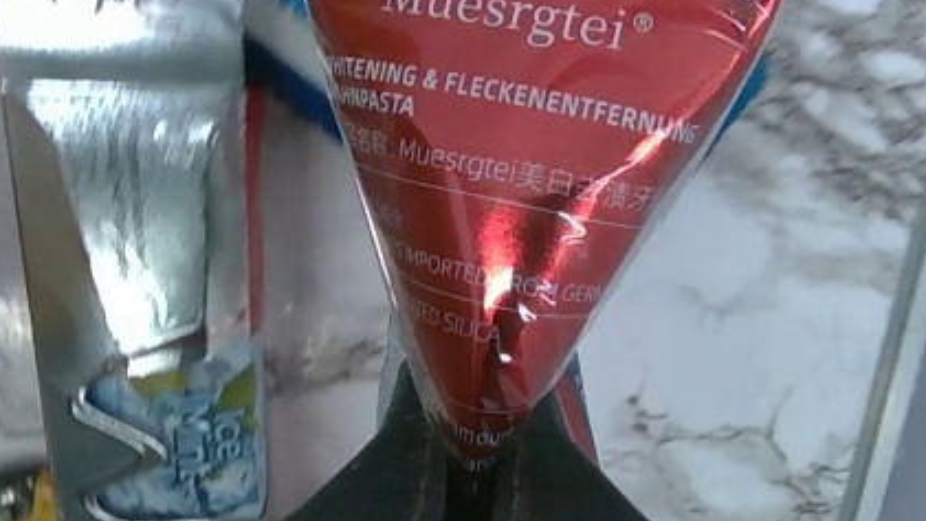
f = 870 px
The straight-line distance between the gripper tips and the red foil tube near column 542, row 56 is seven centimetres.
